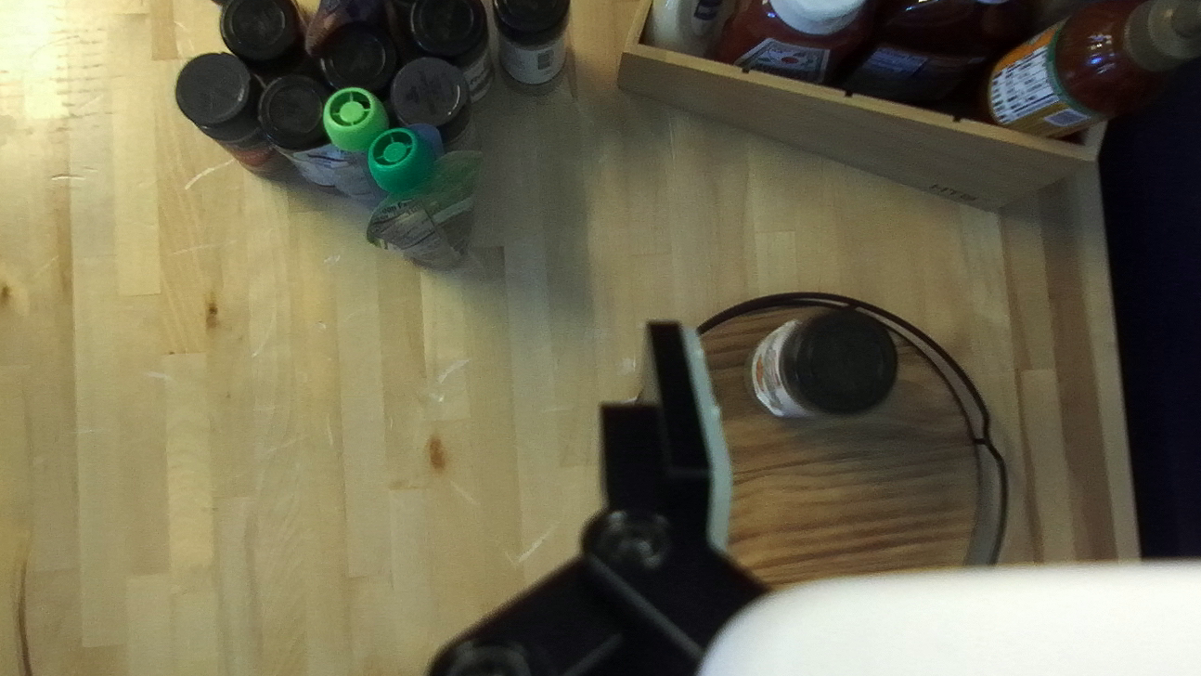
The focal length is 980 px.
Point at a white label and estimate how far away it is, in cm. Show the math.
Position in the image: (794, 61)
Edges: (746, 52), (826, 66)
Span in the image = √((826 - 746)² + (66 - 52)²) = 81 px
True span ≈ 4.8 cm
Depth = focal length · true span / span in the image = 980 · 4.8 / 81 = 58.1 cm
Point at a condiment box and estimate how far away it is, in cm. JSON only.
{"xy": [975, 162], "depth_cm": 58.9}
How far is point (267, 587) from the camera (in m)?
0.627
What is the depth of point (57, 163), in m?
0.644
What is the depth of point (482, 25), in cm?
55.3
